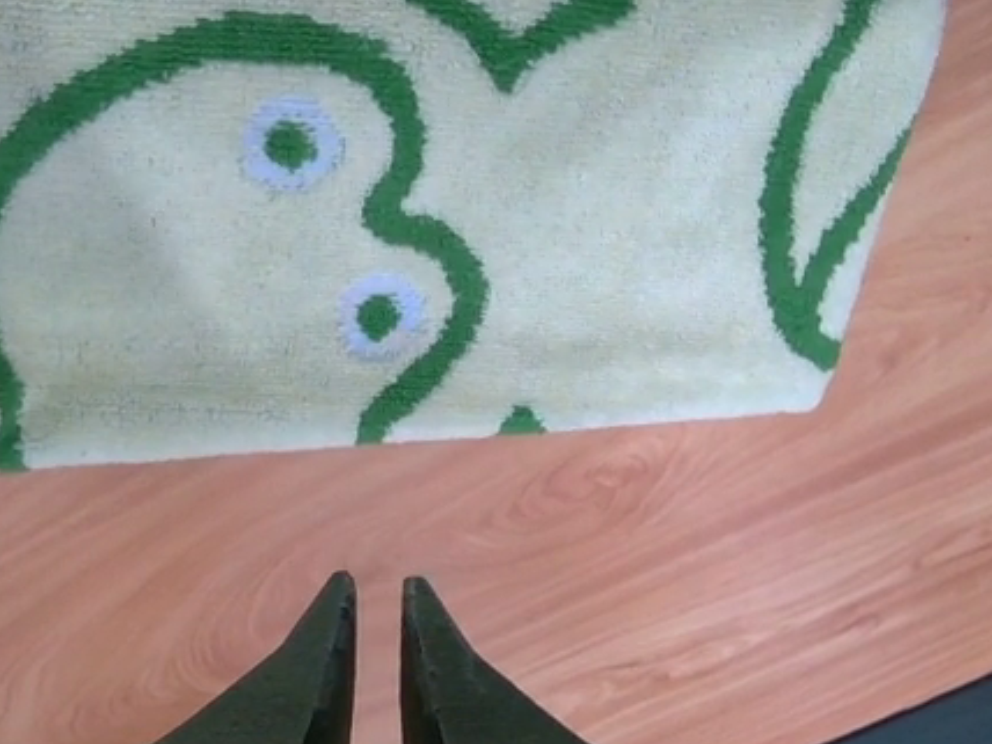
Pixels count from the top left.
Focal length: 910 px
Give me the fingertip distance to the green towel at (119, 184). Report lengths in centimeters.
approximately 10.3 cm

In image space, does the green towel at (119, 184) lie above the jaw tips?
yes

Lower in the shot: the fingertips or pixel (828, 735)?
pixel (828, 735)

